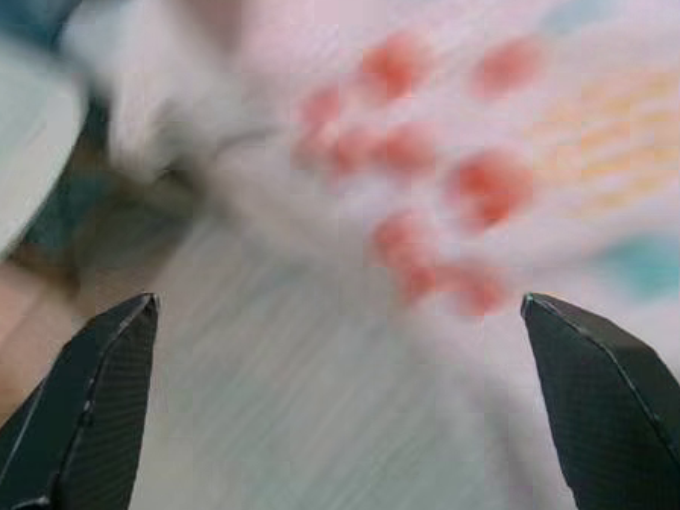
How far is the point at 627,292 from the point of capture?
0.208 metres

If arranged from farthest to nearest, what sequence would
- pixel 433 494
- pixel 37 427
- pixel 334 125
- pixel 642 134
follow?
1. pixel 433 494
2. pixel 334 125
3. pixel 642 134
4. pixel 37 427

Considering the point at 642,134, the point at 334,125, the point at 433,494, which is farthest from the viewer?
the point at 433,494

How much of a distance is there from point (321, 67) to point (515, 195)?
0.412 ft

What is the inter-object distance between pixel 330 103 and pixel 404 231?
79mm

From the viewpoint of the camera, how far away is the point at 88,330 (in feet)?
0.301

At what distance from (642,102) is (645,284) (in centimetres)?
6.3

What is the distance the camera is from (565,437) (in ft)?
0.336

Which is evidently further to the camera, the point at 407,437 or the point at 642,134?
the point at 407,437

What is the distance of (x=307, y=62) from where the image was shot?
31.6 centimetres

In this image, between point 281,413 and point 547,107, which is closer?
point 547,107

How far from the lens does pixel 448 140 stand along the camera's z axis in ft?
0.863

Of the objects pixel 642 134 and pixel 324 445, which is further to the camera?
pixel 324 445

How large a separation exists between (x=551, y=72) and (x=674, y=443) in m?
0.193

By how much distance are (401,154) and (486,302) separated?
0.077m

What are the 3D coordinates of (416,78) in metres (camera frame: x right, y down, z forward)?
(0.034, -0.079, 0.276)

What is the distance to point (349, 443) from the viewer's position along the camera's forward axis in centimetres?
90.6

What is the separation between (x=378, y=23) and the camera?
0.292 m

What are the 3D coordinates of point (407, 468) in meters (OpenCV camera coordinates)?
(0.091, 0.292, 0.863)

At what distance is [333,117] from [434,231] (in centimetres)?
8.2

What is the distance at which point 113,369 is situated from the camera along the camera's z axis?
8.4 centimetres

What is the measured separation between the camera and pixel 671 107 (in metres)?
0.211

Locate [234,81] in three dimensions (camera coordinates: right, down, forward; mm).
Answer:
(-63, -104, 360)
